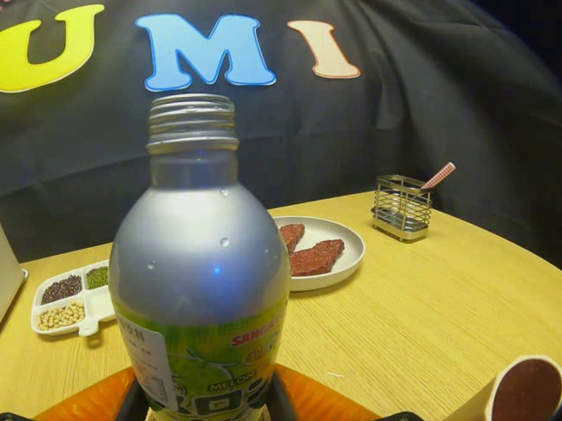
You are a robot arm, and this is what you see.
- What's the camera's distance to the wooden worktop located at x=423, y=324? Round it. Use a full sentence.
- From where the picture was taken, the wooden worktop located at x=423, y=324 is about 24 centimeters away.
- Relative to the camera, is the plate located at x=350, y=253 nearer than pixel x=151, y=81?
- Yep.
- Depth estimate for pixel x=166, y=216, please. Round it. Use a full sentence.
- Pixel x=166, y=216 has a depth from the camera of 7 centimeters.
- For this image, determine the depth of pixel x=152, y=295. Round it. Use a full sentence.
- Pixel x=152, y=295 lies at roughly 7 centimeters from the camera.
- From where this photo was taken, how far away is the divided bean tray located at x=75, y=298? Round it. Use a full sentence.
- From the lens, the divided bean tray located at x=75, y=298 is about 26 centimeters away.
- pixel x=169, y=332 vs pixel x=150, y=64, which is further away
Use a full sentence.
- Of pixel x=169, y=332 and pixel x=150, y=64, the one with the larger depth is pixel x=150, y=64.
